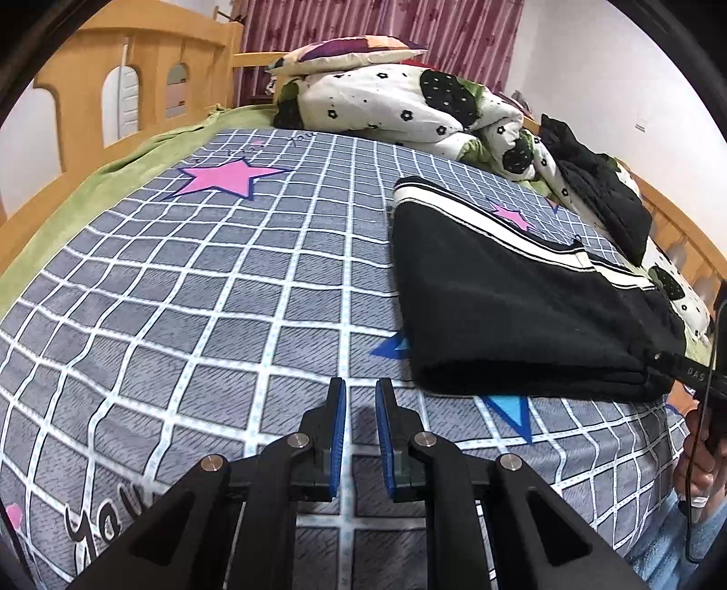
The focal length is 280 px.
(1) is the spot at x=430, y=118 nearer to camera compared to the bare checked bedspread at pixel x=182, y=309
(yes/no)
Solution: no
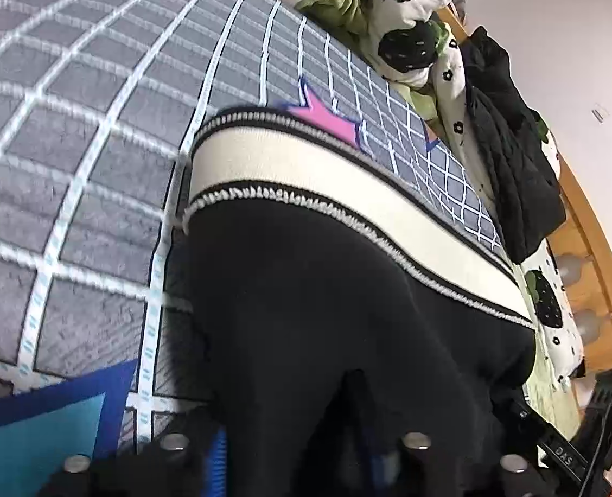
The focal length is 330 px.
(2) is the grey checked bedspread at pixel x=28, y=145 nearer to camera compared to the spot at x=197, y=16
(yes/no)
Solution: yes
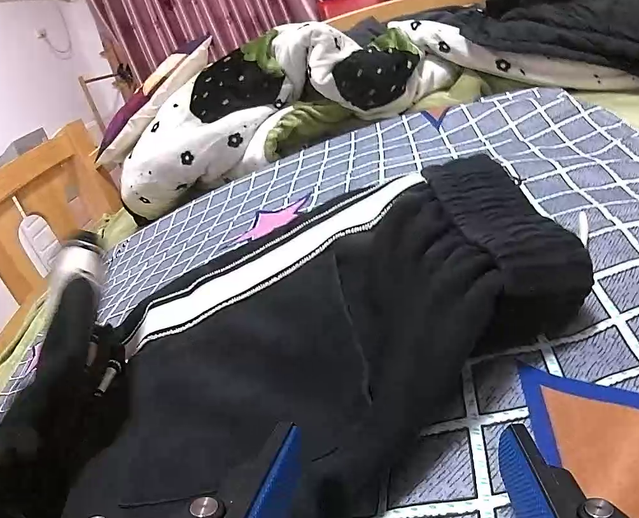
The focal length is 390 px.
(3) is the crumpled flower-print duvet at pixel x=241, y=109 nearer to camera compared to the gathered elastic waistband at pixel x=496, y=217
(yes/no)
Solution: no
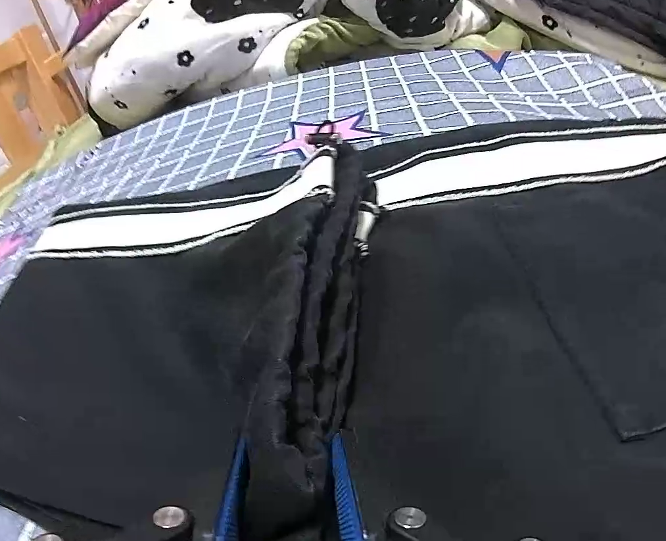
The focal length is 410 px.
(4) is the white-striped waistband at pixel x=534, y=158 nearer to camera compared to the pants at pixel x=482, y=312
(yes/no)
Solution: no
